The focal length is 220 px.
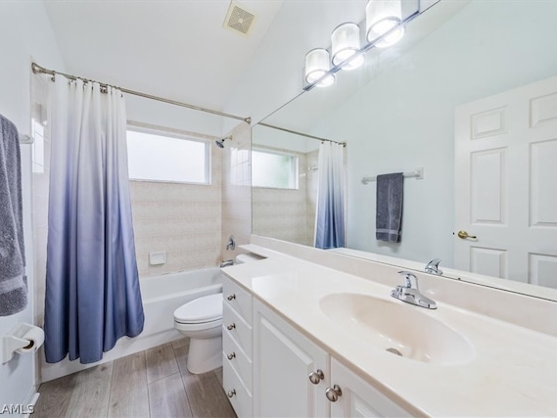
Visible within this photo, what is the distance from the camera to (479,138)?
0.80 meters

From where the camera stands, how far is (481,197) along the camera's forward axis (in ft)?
2.62

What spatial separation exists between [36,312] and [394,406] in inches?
78.8

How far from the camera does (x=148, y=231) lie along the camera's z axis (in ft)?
7.33

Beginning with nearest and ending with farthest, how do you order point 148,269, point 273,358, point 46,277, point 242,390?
point 273,358, point 242,390, point 46,277, point 148,269

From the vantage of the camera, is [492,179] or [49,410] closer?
[492,179]

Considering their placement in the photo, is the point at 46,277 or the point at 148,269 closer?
the point at 46,277

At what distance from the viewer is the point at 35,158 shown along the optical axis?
1409 millimetres

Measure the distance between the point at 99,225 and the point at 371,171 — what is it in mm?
1784

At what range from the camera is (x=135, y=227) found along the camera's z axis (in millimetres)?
2177

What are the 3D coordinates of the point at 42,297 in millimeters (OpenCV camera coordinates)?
(-1564, 585, 1469)

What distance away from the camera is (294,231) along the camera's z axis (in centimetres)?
166

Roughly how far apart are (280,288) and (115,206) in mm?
1359

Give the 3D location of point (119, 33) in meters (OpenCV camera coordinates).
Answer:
(-1.24, -1.37, 1.74)

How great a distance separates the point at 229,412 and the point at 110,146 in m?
1.89

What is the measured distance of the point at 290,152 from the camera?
5.65 ft

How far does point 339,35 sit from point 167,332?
8.14 feet

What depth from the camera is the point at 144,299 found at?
80.6 inches

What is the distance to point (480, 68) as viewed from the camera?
789mm

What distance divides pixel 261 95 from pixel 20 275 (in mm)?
1917

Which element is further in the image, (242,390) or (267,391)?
(242,390)

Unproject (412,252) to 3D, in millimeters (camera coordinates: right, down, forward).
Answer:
(598, 192, 991)

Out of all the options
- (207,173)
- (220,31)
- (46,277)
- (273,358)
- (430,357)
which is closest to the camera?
(430,357)
